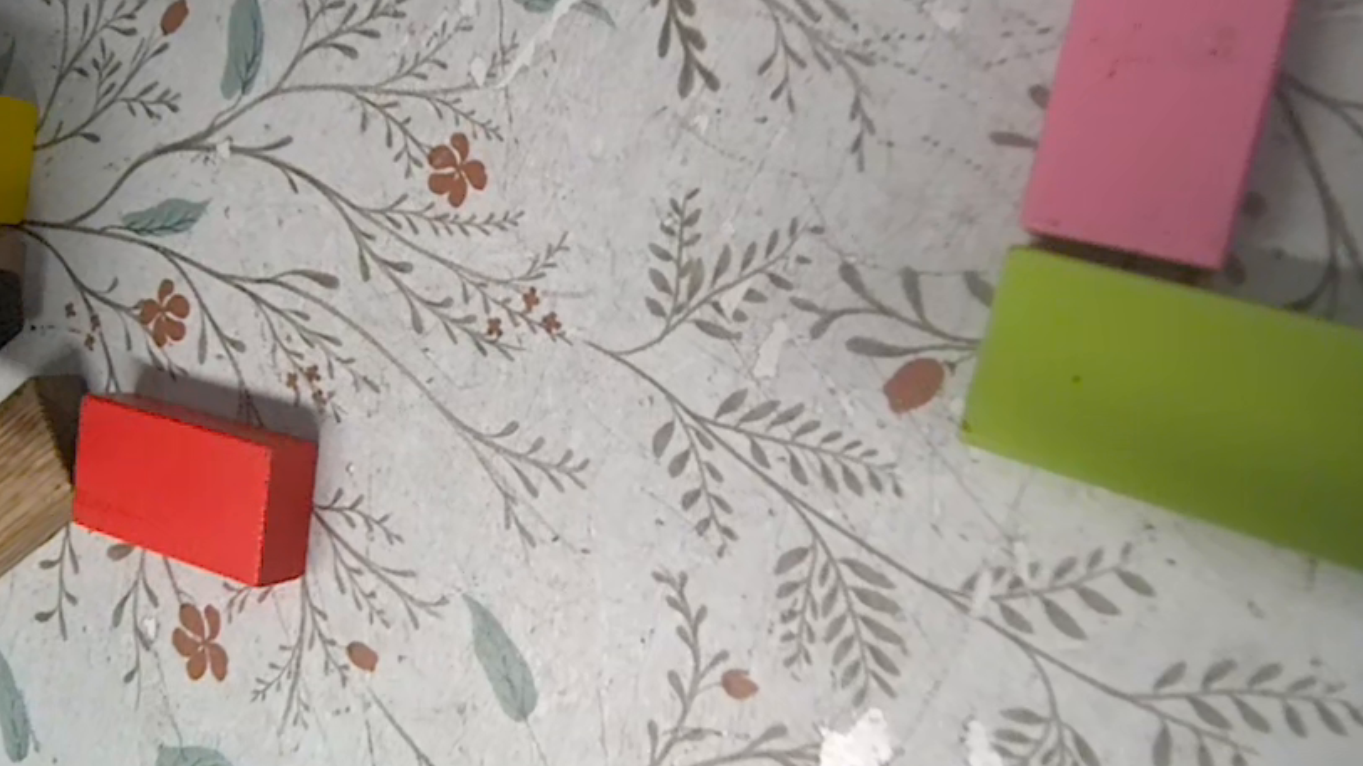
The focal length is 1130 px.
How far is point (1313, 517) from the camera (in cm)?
15.6
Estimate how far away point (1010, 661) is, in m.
0.188
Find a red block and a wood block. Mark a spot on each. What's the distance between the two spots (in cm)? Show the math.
Red block: at (190, 486), depth ≈ 24.9 cm
Wood block: at (1251, 416), depth ≈ 15.9 cm
Difference across the image ≈ 18.4 cm
Depth difference = 24.9 − 15.9 = 9.0 cm
Straight-line distance = √(difference across the image² + depth difference²) = √(18.4² + 9.0²) = 20.5 cm
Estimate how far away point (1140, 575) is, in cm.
17.9
